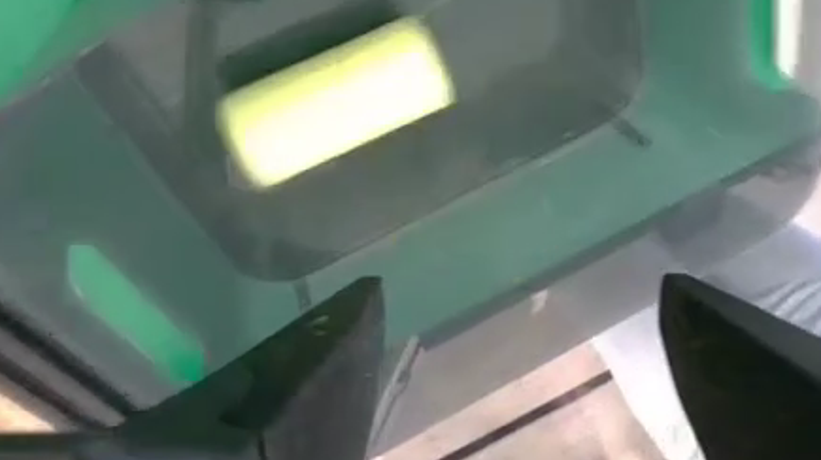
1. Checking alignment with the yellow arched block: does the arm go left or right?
Should be left.
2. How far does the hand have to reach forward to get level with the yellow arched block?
Something like 7.2 centimeters.
